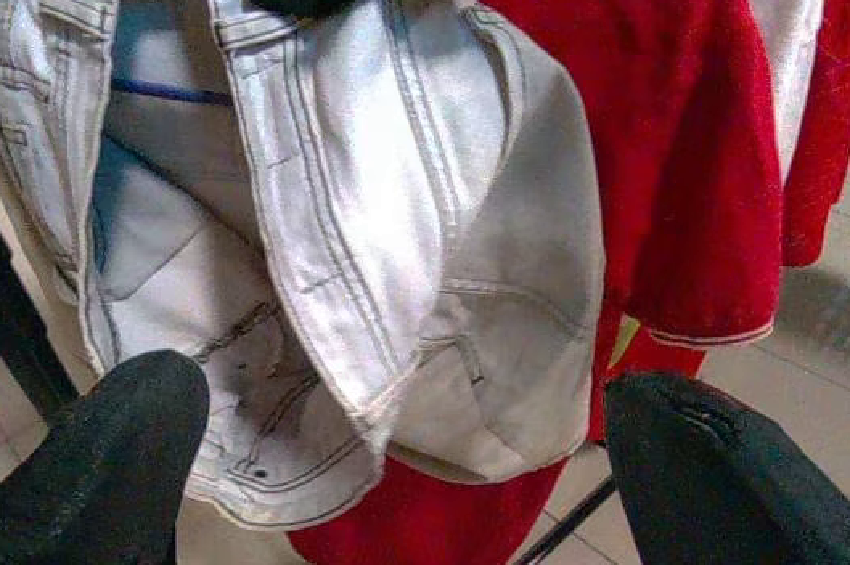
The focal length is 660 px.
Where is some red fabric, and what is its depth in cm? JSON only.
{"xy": [833, 100], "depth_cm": 36.6}
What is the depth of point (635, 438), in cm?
9.3
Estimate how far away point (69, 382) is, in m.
0.32
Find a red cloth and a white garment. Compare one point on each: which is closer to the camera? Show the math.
Red cloth: at (654, 36), depth: about 32.2 cm
White garment: at (412, 228), depth: about 24.8 cm
Compare the depths: 24.8 < 32.2
Answer: white garment
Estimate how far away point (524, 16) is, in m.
0.33
